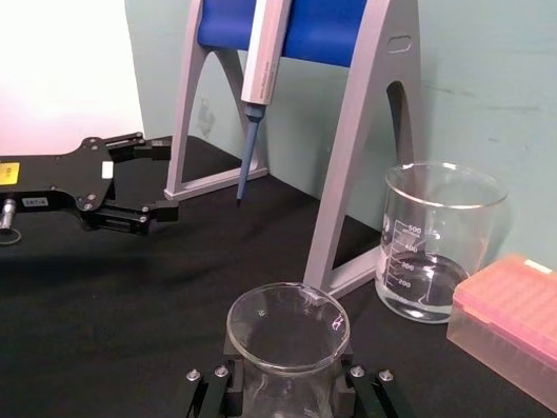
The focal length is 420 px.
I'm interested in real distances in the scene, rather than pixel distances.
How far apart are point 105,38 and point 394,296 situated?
0.901 metres

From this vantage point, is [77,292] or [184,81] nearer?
[77,292]

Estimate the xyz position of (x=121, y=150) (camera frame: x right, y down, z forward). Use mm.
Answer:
(-141, -53, 367)

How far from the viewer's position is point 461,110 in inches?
14.98

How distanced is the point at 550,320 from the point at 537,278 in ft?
0.160

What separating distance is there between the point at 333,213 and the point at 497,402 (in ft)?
0.590

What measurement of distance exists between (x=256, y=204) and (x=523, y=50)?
346 millimetres

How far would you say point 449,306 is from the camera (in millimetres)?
349

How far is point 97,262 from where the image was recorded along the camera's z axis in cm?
43.4

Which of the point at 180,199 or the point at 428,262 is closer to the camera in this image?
the point at 428,262

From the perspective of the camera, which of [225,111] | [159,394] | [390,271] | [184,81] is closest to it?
[159,394]

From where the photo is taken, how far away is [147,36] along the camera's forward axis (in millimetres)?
889

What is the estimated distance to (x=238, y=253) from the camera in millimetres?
455

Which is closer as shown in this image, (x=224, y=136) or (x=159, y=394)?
(x=159, y=394)

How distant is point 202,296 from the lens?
1.276 ft

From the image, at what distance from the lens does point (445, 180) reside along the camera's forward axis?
0.378 metres

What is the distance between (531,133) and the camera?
0.339m

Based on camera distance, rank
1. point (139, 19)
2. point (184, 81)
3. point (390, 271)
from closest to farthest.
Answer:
point (390, 271)
point (184, 81)
point (139, 19)

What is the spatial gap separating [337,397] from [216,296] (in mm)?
262

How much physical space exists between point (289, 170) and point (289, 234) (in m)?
0.154

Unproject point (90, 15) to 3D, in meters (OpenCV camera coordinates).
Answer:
(-0.422, -0.434, 0.909)

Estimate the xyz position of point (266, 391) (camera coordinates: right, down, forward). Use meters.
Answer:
(-0.004, 0.062, 0.140)

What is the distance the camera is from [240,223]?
514 mm
